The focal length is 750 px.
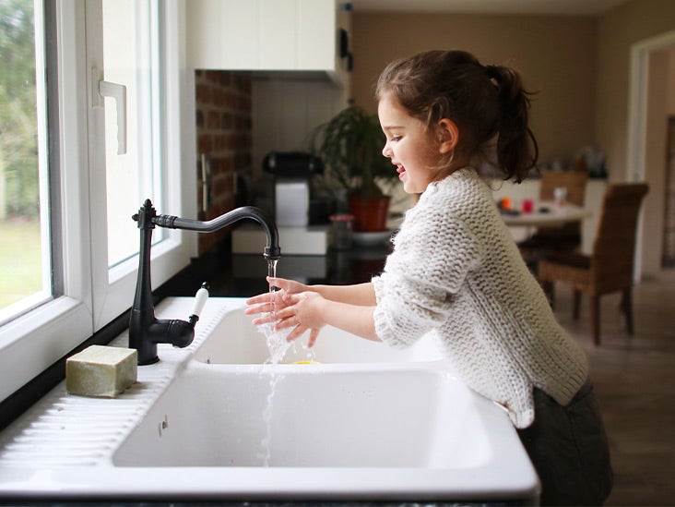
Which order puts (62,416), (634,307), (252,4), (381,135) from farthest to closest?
(634,307), (381,135), (252,4), (62,416)

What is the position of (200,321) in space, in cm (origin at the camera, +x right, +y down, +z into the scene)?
(-28, 14, 153)

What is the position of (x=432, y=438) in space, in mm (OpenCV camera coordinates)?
(152, 294, 1198)

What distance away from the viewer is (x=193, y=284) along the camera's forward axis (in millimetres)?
2018

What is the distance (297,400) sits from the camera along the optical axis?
1222 millimetres

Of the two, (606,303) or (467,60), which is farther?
(606,303)

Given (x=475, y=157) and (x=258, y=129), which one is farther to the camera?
(x=258, y=129)

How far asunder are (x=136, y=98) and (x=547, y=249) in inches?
161

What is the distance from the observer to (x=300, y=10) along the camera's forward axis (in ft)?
6.75

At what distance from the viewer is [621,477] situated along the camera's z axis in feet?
9.17

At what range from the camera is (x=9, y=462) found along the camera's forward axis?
0.84m

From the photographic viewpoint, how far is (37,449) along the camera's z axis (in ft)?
2.89

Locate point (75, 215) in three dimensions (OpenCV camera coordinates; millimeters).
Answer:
(-438, -63, 1256)

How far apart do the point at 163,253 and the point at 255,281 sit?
0.39 m

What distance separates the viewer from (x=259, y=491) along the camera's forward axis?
2.51 ft

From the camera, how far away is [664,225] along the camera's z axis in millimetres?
6988

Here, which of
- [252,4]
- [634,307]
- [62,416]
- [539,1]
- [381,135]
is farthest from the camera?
[539,1]

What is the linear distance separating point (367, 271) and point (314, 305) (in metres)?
1.06

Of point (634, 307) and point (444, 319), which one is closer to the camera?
point (444, 319)

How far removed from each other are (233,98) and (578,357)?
76.4 inches

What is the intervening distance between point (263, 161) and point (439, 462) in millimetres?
2069

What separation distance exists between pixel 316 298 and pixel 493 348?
294 millimetres

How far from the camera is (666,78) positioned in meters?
6.66
